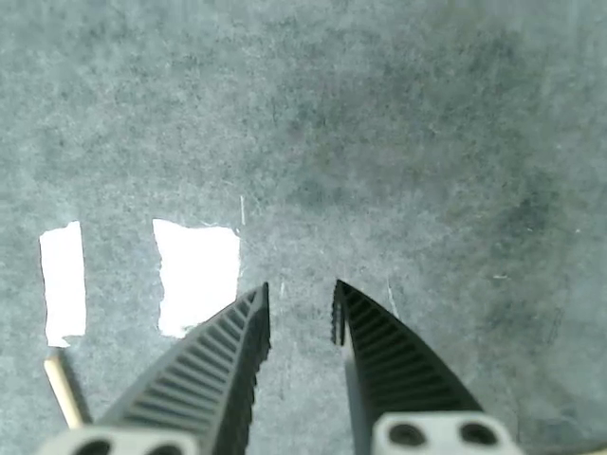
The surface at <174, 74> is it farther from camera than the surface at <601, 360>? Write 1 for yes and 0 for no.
0

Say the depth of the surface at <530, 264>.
Roughly 17cm

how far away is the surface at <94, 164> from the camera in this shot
Roughly 16cm

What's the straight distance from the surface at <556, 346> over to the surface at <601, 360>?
Roughly 2cm

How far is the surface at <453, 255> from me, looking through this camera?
Roughly 17cm

